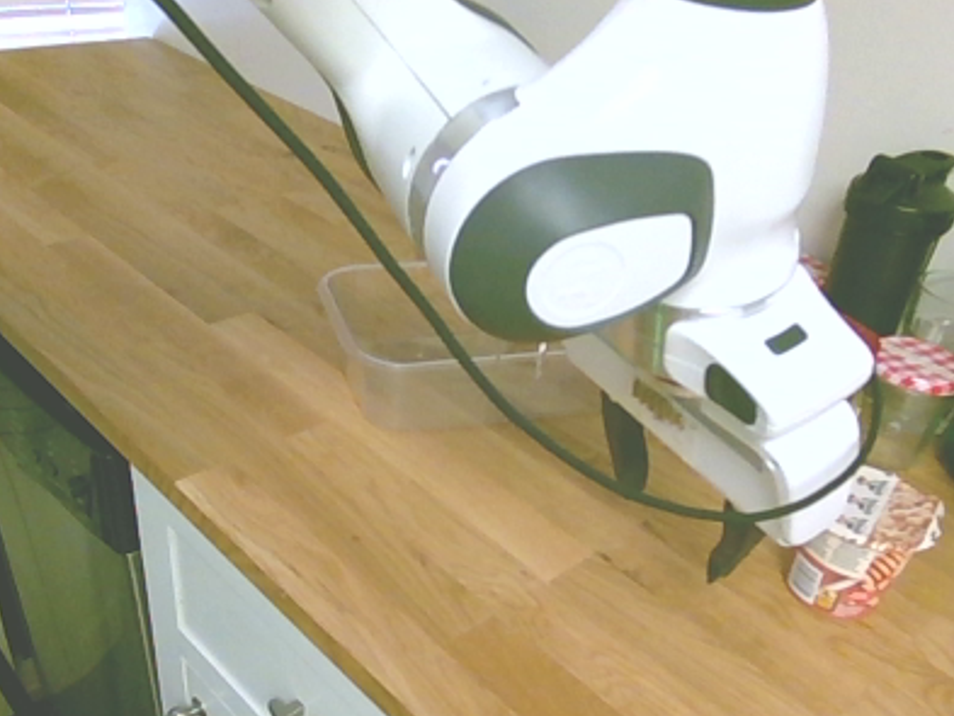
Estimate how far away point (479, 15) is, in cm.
42.9
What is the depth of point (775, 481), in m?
0.46
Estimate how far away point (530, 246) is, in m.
0.35
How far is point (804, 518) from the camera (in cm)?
45.5
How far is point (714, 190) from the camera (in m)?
0.36
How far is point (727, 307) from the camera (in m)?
0.42
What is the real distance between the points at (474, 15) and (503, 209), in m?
0.13
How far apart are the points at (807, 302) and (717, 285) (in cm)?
5.5
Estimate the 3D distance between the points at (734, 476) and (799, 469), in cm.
5.5
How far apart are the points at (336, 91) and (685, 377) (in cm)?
20.6
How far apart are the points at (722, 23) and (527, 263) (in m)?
0.11
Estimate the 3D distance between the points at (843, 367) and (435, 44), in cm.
22.8
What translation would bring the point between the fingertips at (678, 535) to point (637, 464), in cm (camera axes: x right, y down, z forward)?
-2.7, -4.5, -0.1
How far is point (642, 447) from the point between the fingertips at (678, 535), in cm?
6.3
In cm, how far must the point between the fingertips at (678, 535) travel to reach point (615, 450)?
6.9
